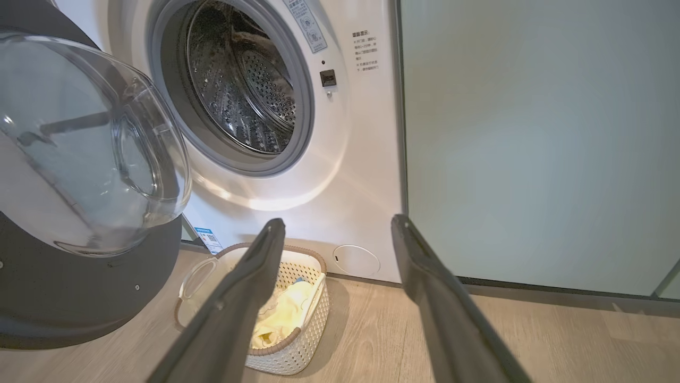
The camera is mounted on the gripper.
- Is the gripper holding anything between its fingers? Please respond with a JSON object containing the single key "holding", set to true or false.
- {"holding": false}
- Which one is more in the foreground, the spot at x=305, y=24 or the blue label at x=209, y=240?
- the spot at x=305, y=24
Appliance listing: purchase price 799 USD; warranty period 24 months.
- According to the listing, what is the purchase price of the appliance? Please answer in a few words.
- 799 USD
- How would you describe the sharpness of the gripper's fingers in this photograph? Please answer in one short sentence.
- The gripper's fingers appear somewhat blurred.
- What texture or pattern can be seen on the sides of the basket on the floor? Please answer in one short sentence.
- The sides of the basket are covered with a pattern of small holes.
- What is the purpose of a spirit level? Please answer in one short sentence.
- A spirit level is used to check whether a surface is perfectly horizontal or vertical.
